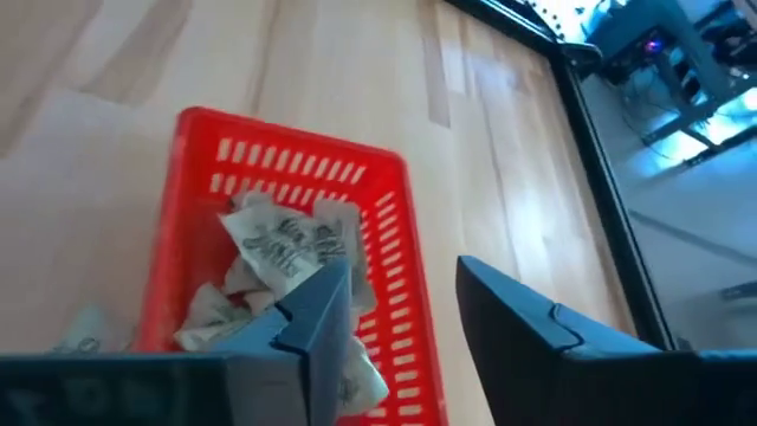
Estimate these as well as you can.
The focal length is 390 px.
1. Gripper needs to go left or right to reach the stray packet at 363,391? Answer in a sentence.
To reach the stray packet at 363,391, the hand has to go left.
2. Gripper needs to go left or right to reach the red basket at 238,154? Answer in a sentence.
To reach the red basket, the hand has to go left.
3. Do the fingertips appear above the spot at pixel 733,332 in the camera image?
Yes.
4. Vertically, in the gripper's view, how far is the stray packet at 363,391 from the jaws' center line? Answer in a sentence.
The up/down move of the end effector in its own frame that lines it up with the stray packet at 363,391 is 7.2 centimetres down.
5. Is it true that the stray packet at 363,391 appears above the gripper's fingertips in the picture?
No.
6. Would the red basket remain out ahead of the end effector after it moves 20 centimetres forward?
No
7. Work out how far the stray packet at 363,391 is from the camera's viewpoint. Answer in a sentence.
The camera is separated from the stray packet at 363,391 by 16.2 centimetres.
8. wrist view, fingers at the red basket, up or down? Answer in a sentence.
In the wrist camera image, pointing straight at the red basket requires the gripper to move up.
